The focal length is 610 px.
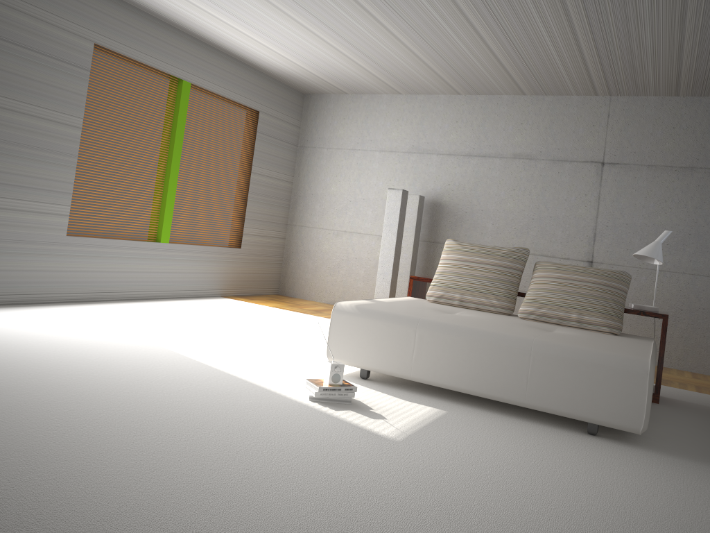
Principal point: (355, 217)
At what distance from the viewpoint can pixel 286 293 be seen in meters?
9.39

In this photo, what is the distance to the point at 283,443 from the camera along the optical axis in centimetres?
288

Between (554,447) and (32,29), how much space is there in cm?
541

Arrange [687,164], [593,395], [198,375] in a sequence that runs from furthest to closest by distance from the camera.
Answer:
[687,164] → [198,375] → [593,395]

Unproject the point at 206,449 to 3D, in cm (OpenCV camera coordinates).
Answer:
(-65, 102, 269)

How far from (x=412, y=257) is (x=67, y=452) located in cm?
604

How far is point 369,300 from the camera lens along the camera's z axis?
197 inches

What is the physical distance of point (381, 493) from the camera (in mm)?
2455

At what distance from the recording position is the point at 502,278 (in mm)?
5334

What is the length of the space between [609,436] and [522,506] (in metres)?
1.52

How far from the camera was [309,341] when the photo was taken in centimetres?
572

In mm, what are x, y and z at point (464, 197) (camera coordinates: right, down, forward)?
(1471, -269, 8257)

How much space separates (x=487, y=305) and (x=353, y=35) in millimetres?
3178

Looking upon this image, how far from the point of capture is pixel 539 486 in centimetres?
276

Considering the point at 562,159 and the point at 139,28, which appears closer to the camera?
the point at 139,28

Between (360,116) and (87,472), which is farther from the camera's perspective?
(360,116)

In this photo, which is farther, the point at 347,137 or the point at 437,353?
the point at 347,137

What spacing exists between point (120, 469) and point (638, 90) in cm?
685

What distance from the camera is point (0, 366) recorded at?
356 centimetres

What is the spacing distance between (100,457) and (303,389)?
1626 mm

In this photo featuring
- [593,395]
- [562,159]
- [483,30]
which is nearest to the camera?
[593,395]

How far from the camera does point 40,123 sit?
18.6 ft

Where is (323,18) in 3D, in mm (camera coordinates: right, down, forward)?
(-316, -1989, 6131)
